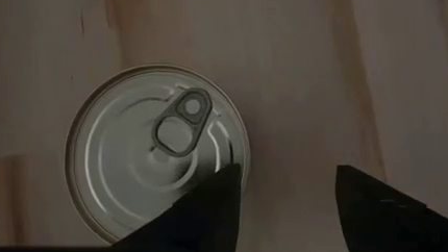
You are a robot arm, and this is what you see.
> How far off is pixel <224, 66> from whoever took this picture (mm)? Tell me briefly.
The distance from the camera to pixel <224, 66> is 202 mm.
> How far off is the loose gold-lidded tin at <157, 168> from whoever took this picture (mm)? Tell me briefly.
The distance from the camera to the loose gold-lidded tin at <157, 168> is 163 mm.
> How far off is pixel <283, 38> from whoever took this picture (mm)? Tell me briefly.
The distance from the camera to pixel <283, 38> is 196 mm.
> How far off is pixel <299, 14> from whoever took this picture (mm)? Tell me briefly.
The distance from the camera to pixel <299, 14> is 196 mm.
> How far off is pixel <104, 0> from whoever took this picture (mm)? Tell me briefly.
The distance from the camera to pixel <104, 0> is 217 mm.
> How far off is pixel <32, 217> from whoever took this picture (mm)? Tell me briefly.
The distance from the camera to pixel <32, 217> is 216 mm.
